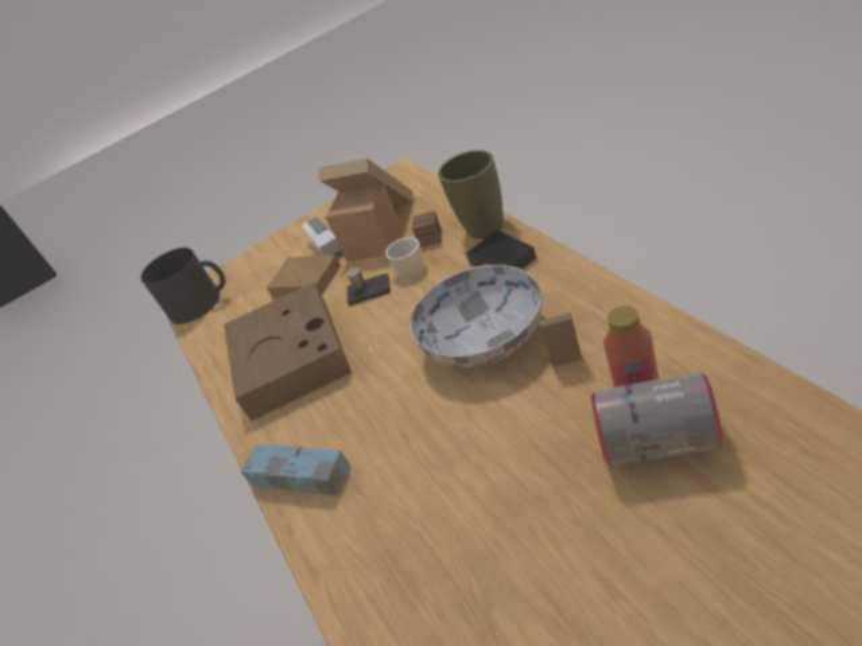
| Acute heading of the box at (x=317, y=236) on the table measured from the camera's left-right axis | 63° |
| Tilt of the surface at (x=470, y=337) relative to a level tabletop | 0° |
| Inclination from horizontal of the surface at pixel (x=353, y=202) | 0° |
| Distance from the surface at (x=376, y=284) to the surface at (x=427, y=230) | 119 mm |
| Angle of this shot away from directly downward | 52° |
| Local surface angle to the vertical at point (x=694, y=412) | 50° |
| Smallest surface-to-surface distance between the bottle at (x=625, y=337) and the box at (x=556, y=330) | 55 mm |
